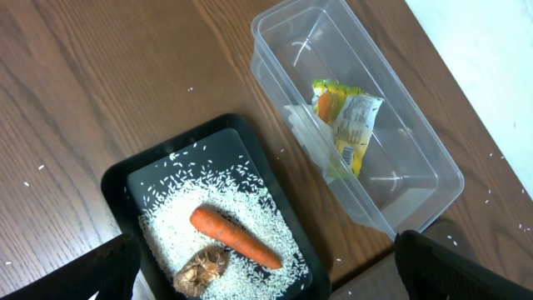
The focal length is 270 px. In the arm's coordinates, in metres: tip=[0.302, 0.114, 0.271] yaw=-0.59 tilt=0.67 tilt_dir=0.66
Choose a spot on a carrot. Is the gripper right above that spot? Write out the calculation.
Carrot: at (208, 222)
Spot straight below the gripper: (216, 209)
Gap right in the image: about -0.011 m
Gap up in the image: about -0.013 m
Image right, in the arm's axes = (cos(yaw), sin(yaw)) = (cos(-0.59), sin(-0.59)) = (0.831, -0.556)
Image up, in the arm's axes = (-sin(yaw), cos(yaw)) = (0.556, 0.831)
Move = gap right * image right + gap up * image up = -0.011 * (0.831, -0.556) + (-0.013) * (0.556, 0.831) = (-0.016, -0.005) m
Target = tip + move = (0.302, 0.114) + (-0.016, -0.005) = (0.286, 0.109) m
Length of the move = sqrt((-0.016)^2 + (-0.005)^2) = 0.017 m
Lined up (within 0.02 m)? 0.017 < 0.02, so yes
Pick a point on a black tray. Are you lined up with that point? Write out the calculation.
Black tray: at (125, 207)
Spot straight below the gripper: (216, 209)
Gap right in the image: about -0.113 m
Gap up in the image: about 0.003 m
Image right, in the arm's axes = (cos(yaw), sin(yaw)) = (cos(-0.59), sin(-0.59)) = (0.831, -0.556)
Image up, in the arm's axes = (-sin(yaw), cos(yaw)) = (0.556, 0.831)
Move = gap right * image right + gap up * image up = -0.113 * (0.831, -0.556) + 0.003 * (0.556, 0.831) = (-0.092, 0.065) m
Target = tip + move = (0.302, 0.114) + (-0.092, 0.065) = (0.210, 0.179) m
Length of the move = sqrt((-0.092)^2 + 0.065^2) = 0.113 m
Lined up (within 0.02 m)? 0.113 >= 0.02, so no
